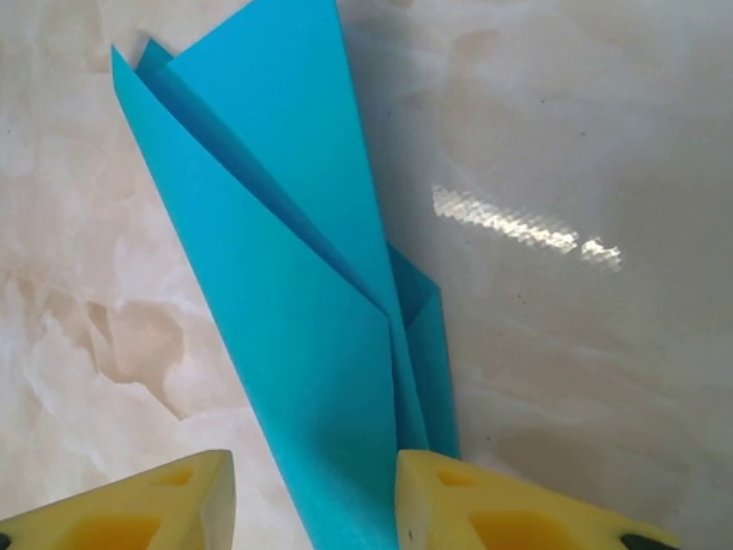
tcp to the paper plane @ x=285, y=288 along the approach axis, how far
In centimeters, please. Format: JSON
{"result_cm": 2.6}
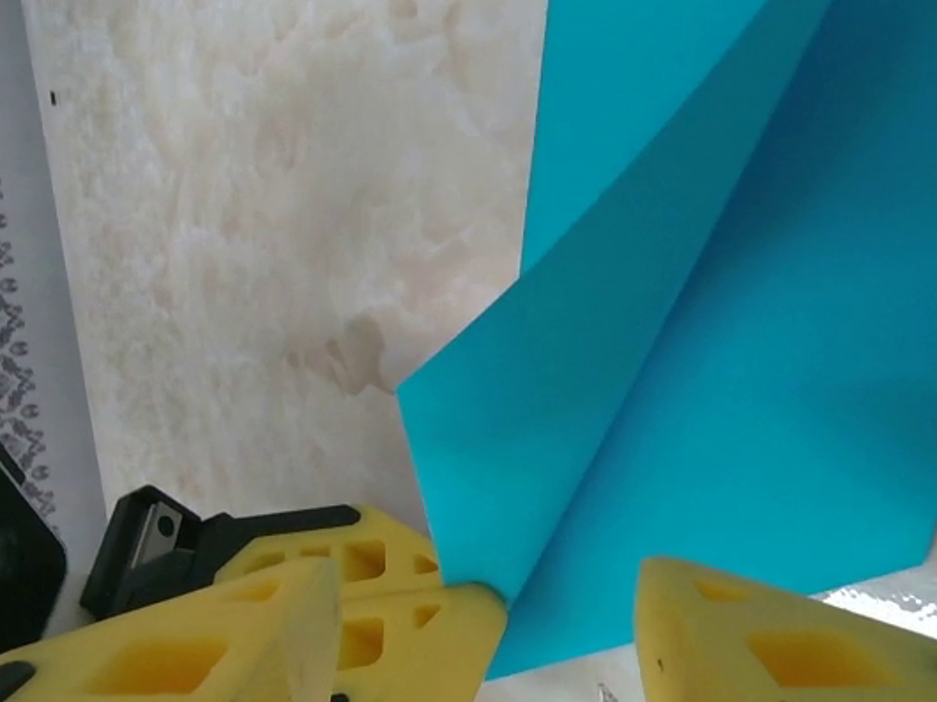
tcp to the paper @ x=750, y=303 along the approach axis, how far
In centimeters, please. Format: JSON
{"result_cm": 4.2}
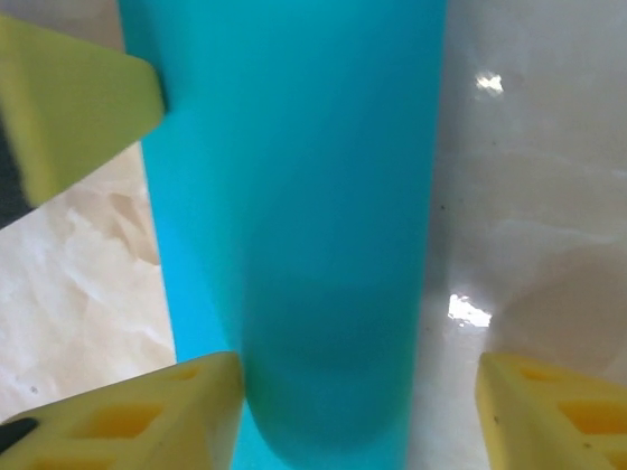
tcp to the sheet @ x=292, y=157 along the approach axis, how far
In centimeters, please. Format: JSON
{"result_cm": 1.4}
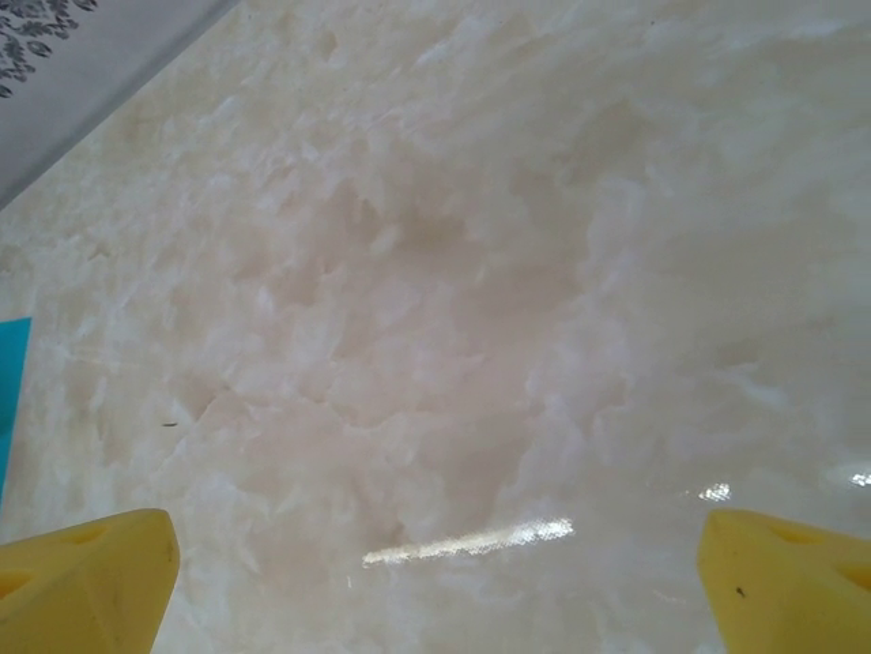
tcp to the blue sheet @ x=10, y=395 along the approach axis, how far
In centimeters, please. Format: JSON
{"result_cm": 26.8}
